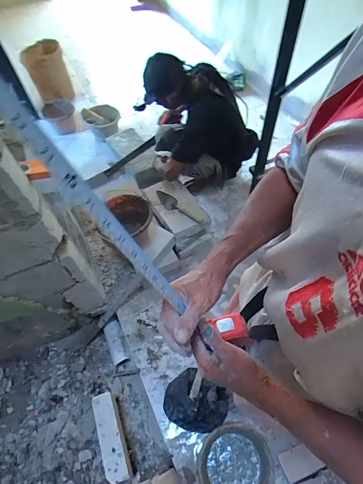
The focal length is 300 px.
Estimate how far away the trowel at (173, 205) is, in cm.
147.0
